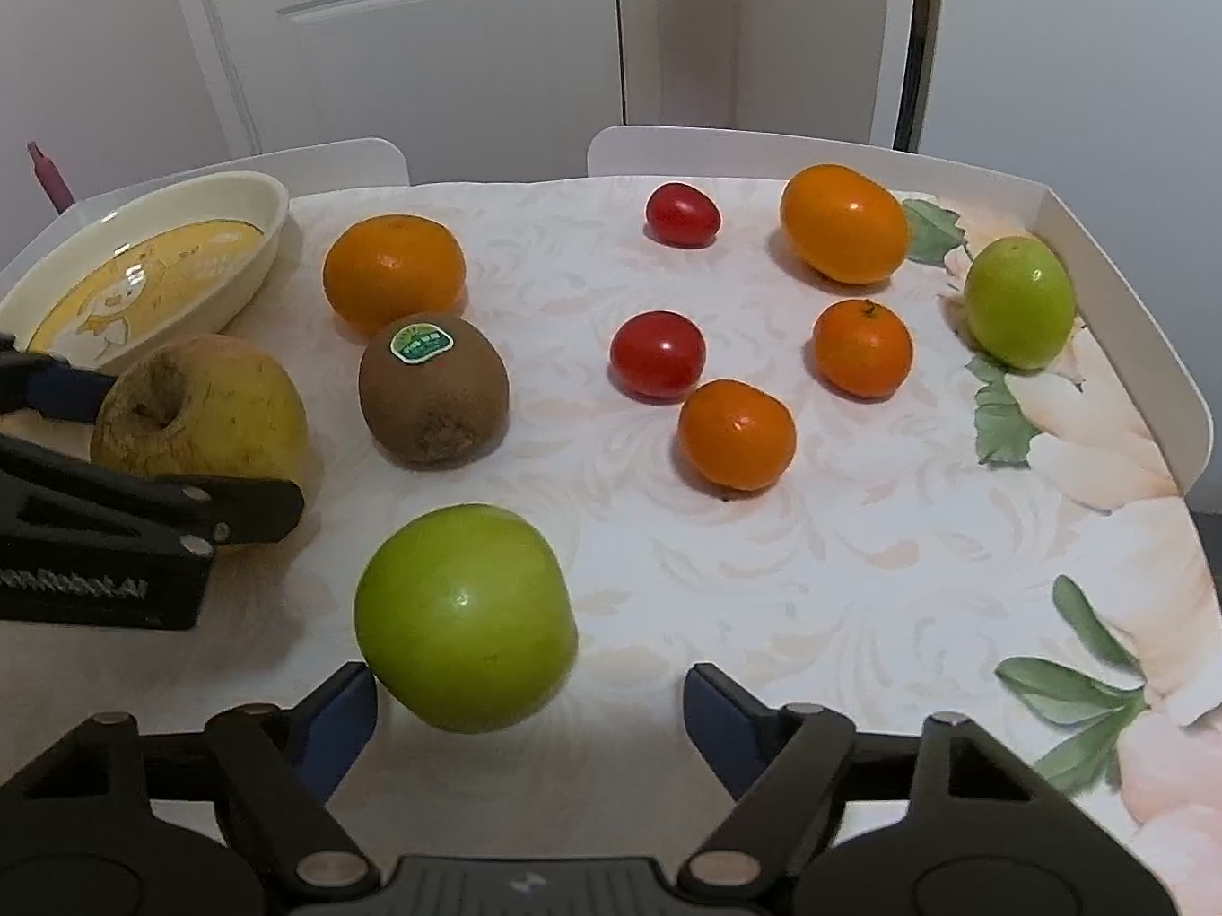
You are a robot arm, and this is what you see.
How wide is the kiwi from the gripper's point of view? The kiwi is roughly 0.049 metres across.
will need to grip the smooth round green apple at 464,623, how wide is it The breadth of the smooth round green apple at 464,623 is about 0.047 metres.
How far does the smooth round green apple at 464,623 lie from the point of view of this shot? Measured from the camera, the smooth round green apple at 464,623 is 0.136 metres away.
